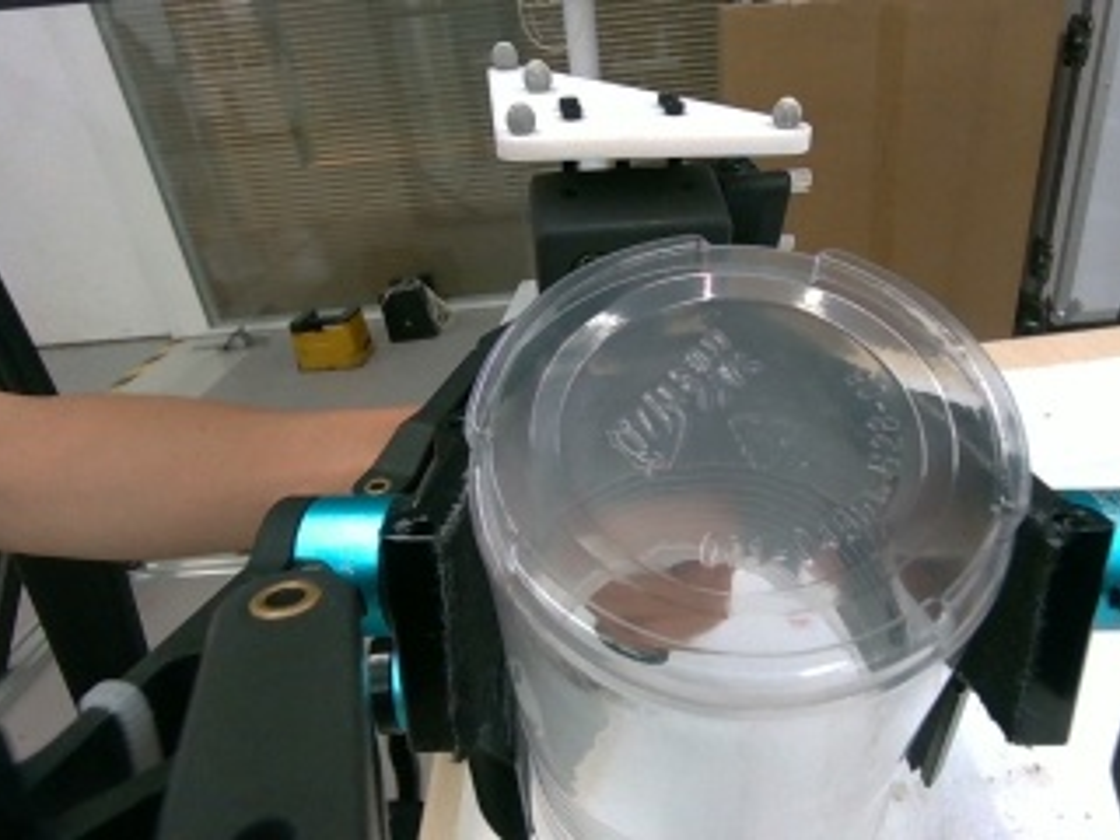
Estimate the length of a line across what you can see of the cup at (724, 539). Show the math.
Real size ≈ 4.9 cm
Edge pixels: (481, 539), (1009, 539)
Apparent size = 1009 − 481 = 528 px
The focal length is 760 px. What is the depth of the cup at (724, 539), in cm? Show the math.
Depth = focal length × real size / apparent size = 760 × 4.9 / 528 = 7.1 cm
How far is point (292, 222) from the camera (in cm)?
232.5
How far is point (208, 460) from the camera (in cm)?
32.5
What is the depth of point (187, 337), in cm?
251.2
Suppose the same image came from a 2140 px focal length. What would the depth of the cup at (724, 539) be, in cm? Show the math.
Depth = focal length × real size / apparent size = 2140 × 4.9 / 528 = 19.9 cm
